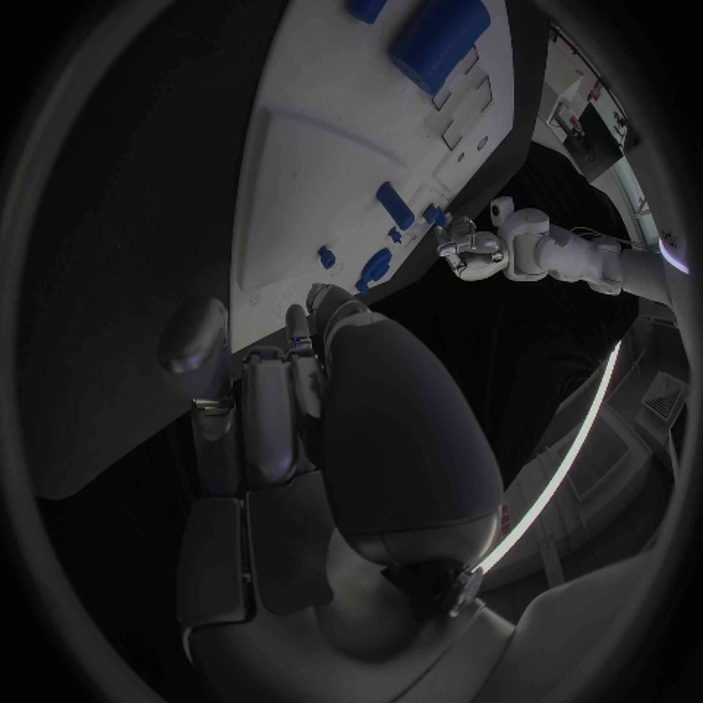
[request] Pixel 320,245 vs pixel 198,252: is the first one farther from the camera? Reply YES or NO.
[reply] YES
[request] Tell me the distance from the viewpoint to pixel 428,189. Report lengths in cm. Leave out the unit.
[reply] 21.8
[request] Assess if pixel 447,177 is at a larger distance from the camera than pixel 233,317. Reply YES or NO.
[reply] YES
